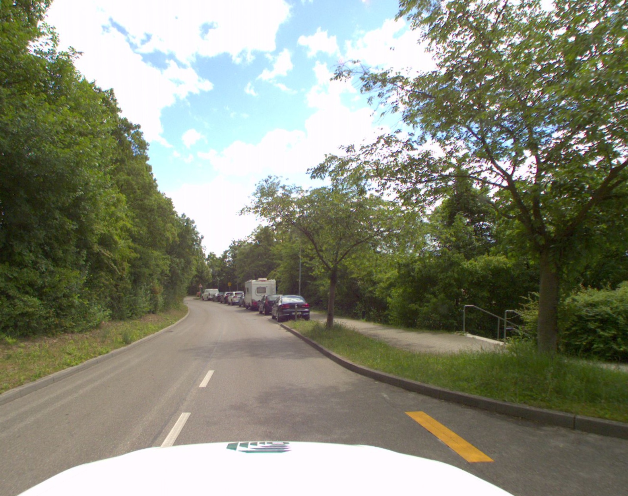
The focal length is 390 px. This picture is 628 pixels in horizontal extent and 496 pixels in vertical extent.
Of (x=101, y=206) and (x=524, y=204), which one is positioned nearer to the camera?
(x=524, y=204)

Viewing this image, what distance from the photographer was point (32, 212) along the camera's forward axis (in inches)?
321

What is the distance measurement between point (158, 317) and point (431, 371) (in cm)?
1754

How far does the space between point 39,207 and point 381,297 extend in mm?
17883

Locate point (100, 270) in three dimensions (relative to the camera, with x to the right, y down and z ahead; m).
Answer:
(-8.15, 0.77, 13.57)

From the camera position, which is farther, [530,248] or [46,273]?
[46,273]

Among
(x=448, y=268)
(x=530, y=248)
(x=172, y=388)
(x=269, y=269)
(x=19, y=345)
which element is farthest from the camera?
(x=269, y=269)

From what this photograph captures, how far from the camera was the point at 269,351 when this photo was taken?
33.6 ft

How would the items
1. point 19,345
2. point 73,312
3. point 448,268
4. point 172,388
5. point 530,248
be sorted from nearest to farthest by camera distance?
point 172,388, point 530,248, point 19,345, point 73,312, point 448,268

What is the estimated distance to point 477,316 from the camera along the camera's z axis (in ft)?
53.0

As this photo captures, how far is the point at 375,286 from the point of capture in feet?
73.4

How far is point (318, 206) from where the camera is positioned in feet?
41.4

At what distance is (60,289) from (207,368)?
5251mm

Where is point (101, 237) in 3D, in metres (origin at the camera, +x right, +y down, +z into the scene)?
(-7.56, -0.41, 12.80)

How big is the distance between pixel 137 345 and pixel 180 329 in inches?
249

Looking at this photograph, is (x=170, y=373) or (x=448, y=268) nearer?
(x=170, y=373)

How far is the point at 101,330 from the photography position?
12.4 m

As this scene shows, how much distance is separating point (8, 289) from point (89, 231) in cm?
334

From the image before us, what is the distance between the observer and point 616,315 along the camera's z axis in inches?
355

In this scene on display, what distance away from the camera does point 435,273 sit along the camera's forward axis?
1635 cm

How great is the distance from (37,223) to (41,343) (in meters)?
3.13

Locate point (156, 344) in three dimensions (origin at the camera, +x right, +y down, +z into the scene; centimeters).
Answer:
(-519, 310, 1174)

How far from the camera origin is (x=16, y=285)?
8439 millimetres
